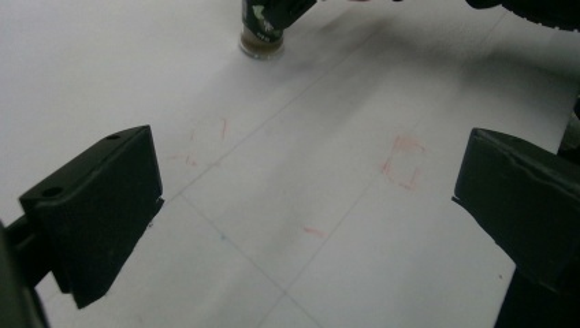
The camera is separated from the point at [263, 294] by 170mm.
Checking the point at [89, 293] against the point at [333, 248], the one with less depth is the point at [89, 293].
Measured point to point, the point at [89, 293] and the point at [103, 226] are 14mm apart.
By my estimate, the point at [122, 279] is 164mm from the camera.
The direct distance between the point at [333, 248] and the point at [263, 294] works out to 52mm.
The depth of the point at [126, 138] is 75mm.
The z-distance from the camera to the point at [103, 226] is 65mm.
